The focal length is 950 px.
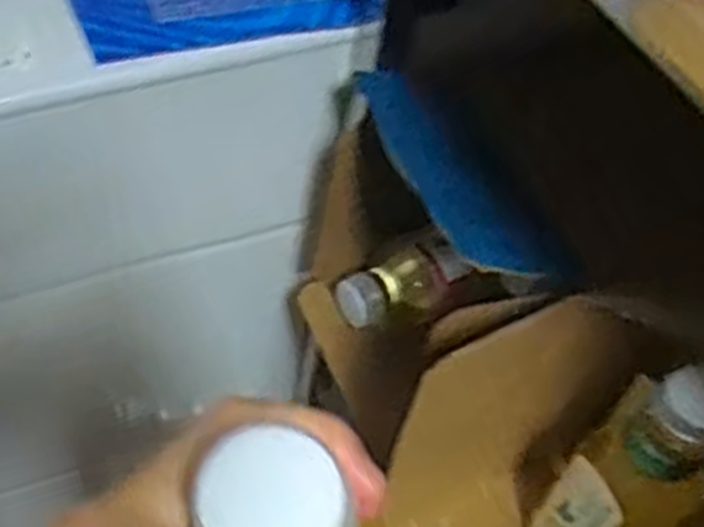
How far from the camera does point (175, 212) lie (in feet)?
2.35

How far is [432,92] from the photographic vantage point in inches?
25.25

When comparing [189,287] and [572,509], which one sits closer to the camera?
[572,509]

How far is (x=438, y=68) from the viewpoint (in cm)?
64.0

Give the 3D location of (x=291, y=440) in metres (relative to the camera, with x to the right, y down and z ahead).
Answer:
(-0.015, 0.044, 0.235)

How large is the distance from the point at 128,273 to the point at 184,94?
0.17m

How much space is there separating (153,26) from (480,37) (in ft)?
0.68

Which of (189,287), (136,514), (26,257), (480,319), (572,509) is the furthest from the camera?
(189,287)

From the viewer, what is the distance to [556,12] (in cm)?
61.6

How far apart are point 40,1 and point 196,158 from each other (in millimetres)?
153

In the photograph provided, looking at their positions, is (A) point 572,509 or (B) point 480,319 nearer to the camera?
(B) point 480,319

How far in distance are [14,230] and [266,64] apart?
214mm

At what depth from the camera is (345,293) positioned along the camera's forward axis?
28.55 inches

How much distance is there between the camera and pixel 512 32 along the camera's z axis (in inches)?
24.67

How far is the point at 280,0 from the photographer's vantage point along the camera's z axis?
25.24 inches

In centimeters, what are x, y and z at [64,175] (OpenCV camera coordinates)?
(-19.8, -6.2, 63.6)

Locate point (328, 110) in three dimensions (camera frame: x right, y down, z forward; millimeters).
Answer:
(-19, -111, 704)

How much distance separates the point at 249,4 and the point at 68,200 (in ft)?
0.60

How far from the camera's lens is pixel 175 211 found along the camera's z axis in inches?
28.22

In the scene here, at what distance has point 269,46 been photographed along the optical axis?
63.1cm

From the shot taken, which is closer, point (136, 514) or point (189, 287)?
point (136, 514)

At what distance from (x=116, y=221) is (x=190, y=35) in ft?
0.52

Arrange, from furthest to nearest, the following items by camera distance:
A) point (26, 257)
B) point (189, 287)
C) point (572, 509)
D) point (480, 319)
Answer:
point (189, 287)
point (26, 257)
point (572, 509)
point (480, 319)
